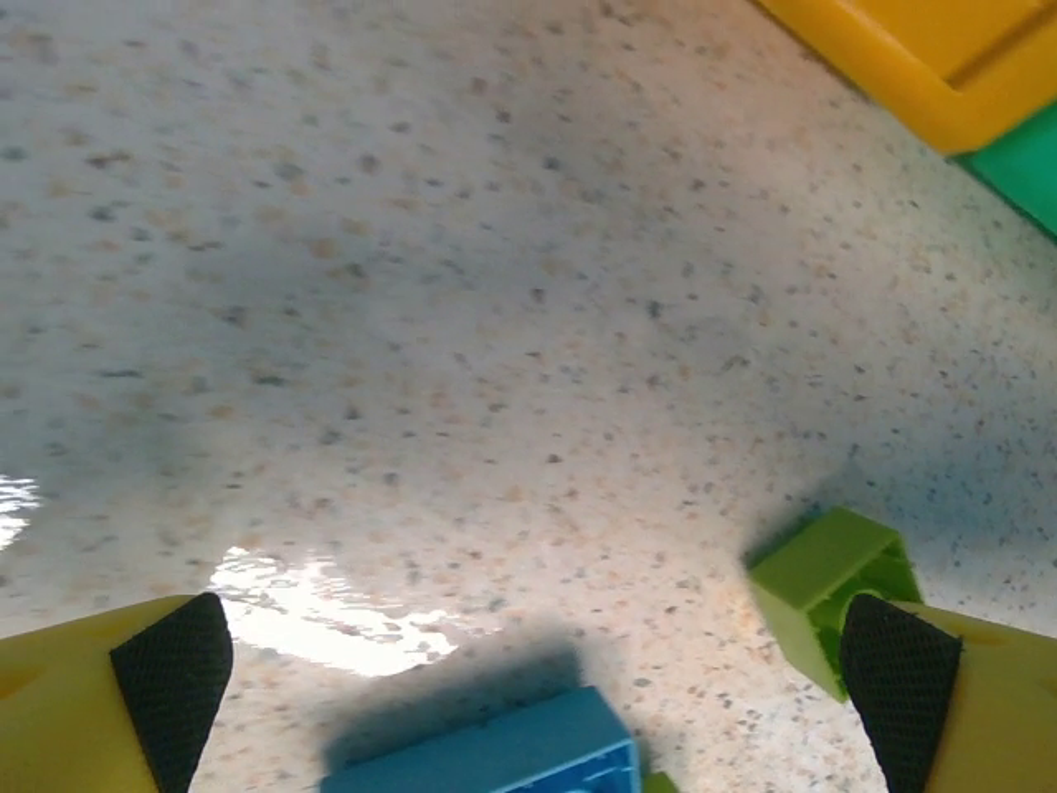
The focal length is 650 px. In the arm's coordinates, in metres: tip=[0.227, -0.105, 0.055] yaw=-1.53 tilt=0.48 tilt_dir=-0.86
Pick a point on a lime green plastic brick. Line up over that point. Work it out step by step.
Lime green plastic brick: pixel (843, 554)
Where the gripper would land: (455, 520)
Gap right in the picture: about 0.089 m
Gap up in the picture: about -0.015 m
Picture right, in the arm's axes = (cos(yaw), sin(yaw)) = (cos(-1.53), sin(-1.53)) = (0.041, -0.999)
Picture up, in the arm's axes = (-sin(yaw), cos(yaw)) = (0.999, 0.041)
Move = gap right * picture right + gap up * picture up = 0.089 * (0.041, -0.999) + (-0.015) * (0.999, 0.041) = (-0.011, -0.090) m
Target = tip + move = (0.227, -0.105) + (-0.011, -0.090) = (0.216, -0.195) m
Distance to move = sqrt((-0.011)^2 + (-0.090)^2) = 0.091 m
Already lined up (within 0.02 m)? 0.091 >= 0.02, so no
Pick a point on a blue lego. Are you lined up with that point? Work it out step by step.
Blue lego: pixel (567, 744)
Where the gripper would land: (455, 520)
Gap right in the picture: about 0.017 m
Gap up in the picture: about -0.045 m
Picture right, in the arm's axes = (cos(yaw), sin(yaw)) = (cos(-1.53), sin(-1.53)) = (0.041, -0.999)
Picture up, in the arm's axes = (-sin(yaw), cos(yaw)) = (0.999, 0.041)
Move = gap right * picture right + gap up * picture up = 0.017 * (0.041, -0.999) + (-0.045) * (0.999, 0.041) = (-0.044, -0.019) m
Target = tip + move = (0.227, -0.105) + (-0.044, -0.019) = (0.183, -0.124) m
Distance to move = sqrt((-0.044)^2 + (-0.019)^2) = 0.048 m
Lined up (within 0.02 m)? 0.048 >= 0.02, so no
